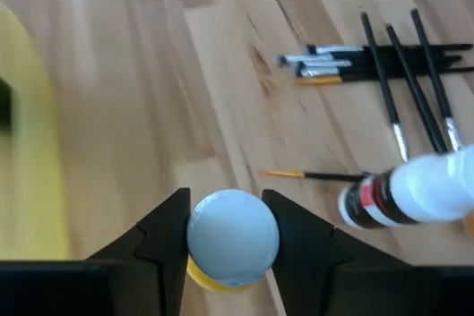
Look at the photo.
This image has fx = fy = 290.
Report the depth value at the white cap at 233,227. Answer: Approximately 8.4 centimeters.
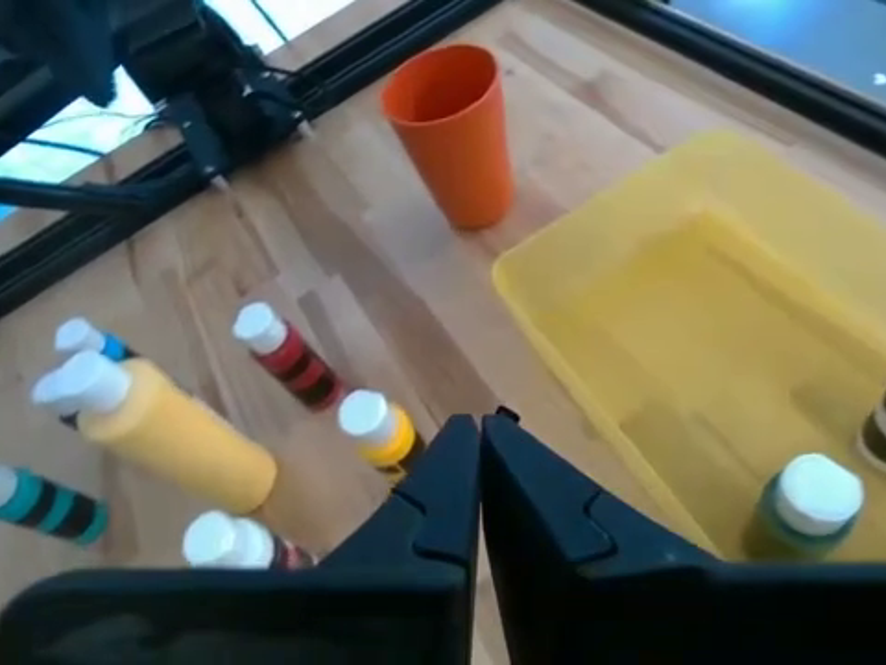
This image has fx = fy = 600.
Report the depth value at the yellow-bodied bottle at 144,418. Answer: Approximately 31.3 centimeters.
